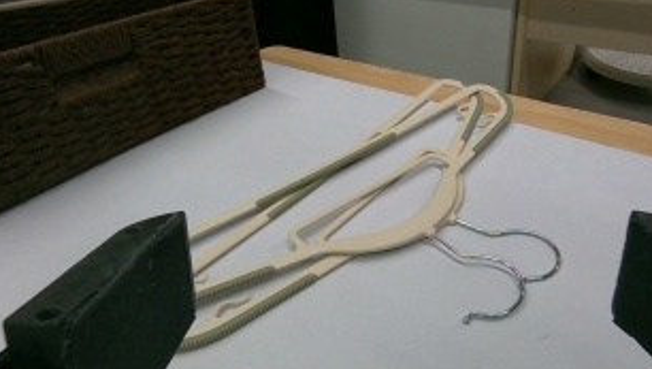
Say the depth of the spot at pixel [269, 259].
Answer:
roughly 32.9 centimeters
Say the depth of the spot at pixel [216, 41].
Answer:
roughly 52.4 centimeters
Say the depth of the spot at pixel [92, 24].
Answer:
roughly 66.6 centimeters
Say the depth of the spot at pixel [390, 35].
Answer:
roughly 172.6 centimeters
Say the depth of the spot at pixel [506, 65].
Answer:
roughly 149.3 centimeters
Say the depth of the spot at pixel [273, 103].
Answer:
roughly 54.7 centimeters
